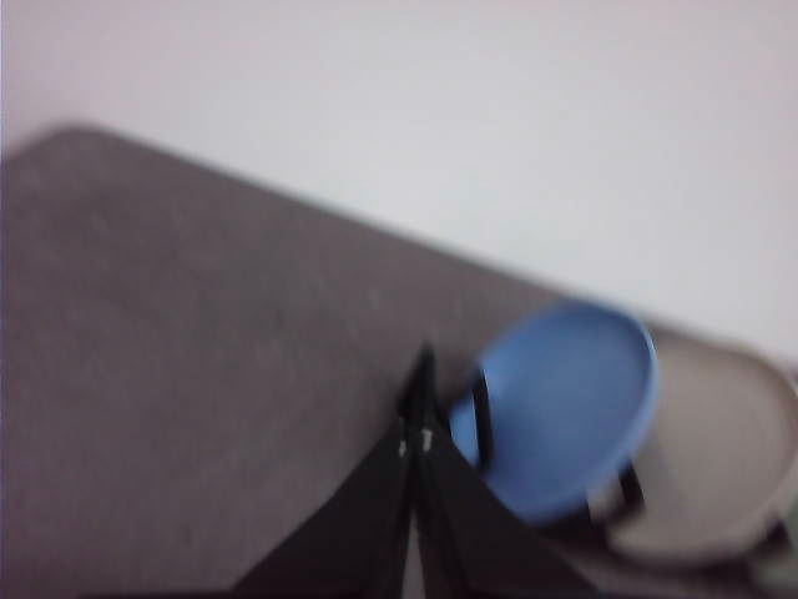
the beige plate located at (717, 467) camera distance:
449 millimeters
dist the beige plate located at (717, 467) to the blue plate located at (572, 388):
126 millimeters
